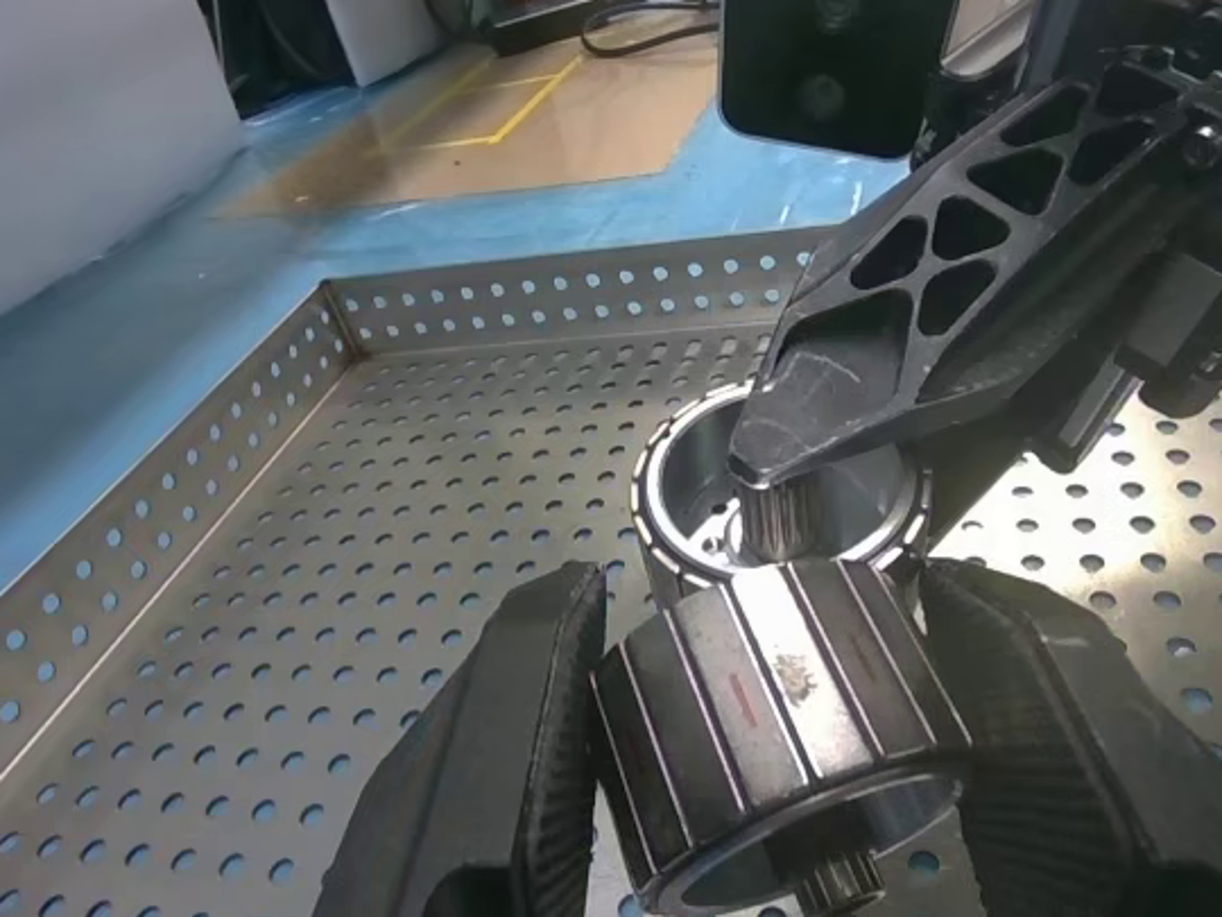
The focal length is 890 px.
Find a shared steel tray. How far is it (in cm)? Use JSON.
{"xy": [179, 700], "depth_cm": 26.5}
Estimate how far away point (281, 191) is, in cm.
68.4
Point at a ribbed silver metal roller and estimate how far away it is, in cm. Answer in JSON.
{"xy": [784, 739], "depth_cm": 7.8}
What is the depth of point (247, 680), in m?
0.27
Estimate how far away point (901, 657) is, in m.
0.08
